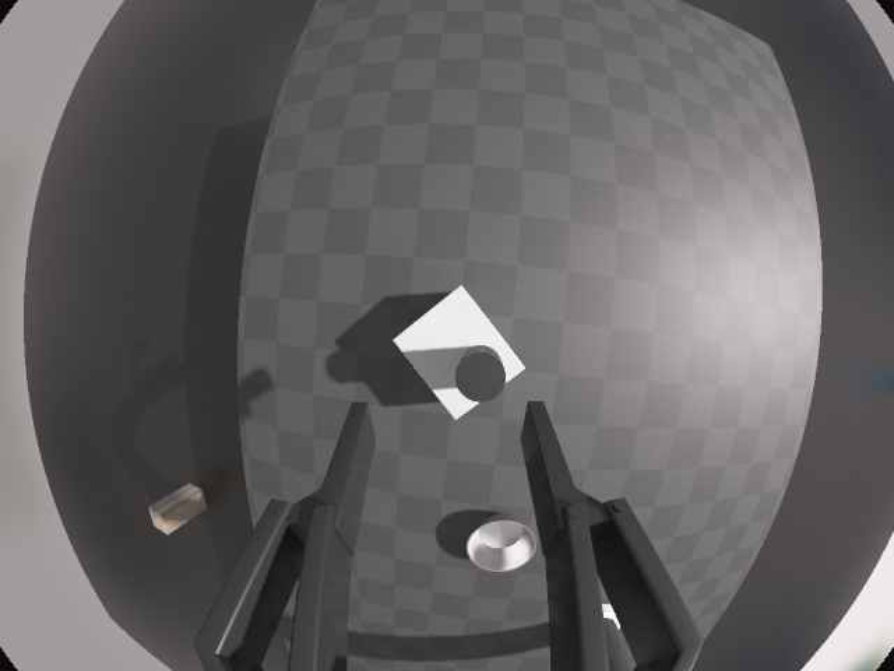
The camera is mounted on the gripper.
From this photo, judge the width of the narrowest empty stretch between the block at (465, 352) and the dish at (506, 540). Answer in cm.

13

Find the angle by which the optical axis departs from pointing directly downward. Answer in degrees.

7

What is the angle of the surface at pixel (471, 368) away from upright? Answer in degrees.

90

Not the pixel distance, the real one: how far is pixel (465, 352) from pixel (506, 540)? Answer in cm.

25

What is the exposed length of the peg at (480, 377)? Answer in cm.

5

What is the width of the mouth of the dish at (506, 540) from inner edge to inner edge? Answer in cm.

7

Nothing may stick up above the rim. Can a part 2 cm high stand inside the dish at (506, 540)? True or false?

True.

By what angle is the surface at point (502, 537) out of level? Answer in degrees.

0

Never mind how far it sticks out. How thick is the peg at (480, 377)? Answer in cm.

3

